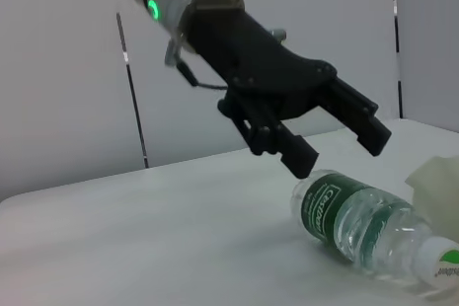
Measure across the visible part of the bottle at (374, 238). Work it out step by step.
True size: about 6.2 cm
Edge pixels: (356, 266), (401, 199)
Size in the image = sqrt((401 - 356)^2 + (266 - 199)^2) = 81 px
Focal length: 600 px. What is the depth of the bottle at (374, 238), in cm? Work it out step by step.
Depth = focal length * true size / size in the image = 600 * 6.2 / 81 = 45.9 cm
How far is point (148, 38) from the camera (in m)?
0.825
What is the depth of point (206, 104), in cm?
87.1
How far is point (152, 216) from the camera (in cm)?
64.5
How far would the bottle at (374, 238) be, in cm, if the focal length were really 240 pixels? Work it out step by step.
Depth = focal length * true size / size in the image = 240 * 6.2 / 81 = 18.4 cm
